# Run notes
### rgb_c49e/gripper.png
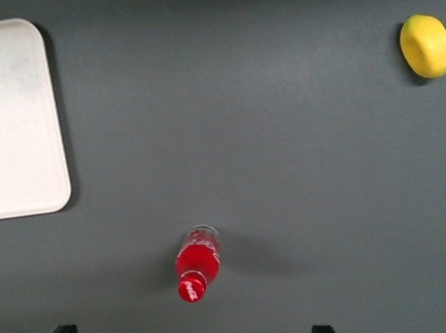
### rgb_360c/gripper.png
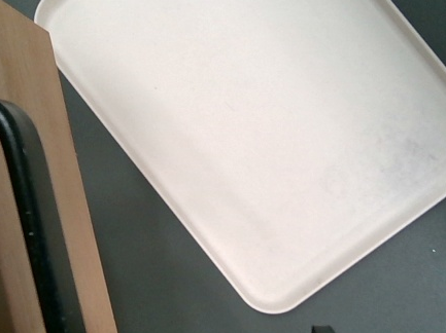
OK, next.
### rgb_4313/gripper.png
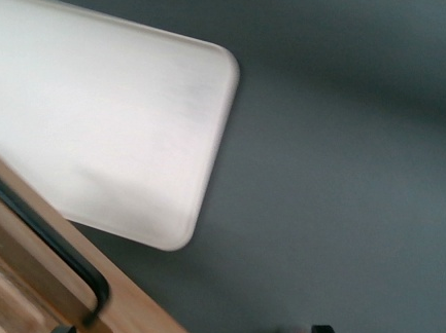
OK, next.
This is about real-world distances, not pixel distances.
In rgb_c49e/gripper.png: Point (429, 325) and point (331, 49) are 43.6 cm apart.
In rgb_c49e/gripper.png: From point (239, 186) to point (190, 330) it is 23.3 cm.
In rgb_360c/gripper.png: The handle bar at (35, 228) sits 11.3 cm from the camera.
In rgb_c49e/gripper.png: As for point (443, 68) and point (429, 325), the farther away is point (429, 325).
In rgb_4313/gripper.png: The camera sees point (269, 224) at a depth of 51.5 cm.
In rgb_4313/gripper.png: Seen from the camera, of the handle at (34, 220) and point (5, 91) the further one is point (5, 91).
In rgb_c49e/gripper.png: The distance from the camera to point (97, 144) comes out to 56.7 cm.
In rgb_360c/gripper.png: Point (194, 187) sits 38.7 cm from the camera.
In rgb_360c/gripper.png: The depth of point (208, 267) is 38.8 cm.
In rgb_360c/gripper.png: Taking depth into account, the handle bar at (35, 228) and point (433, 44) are 37.1 cm apart.
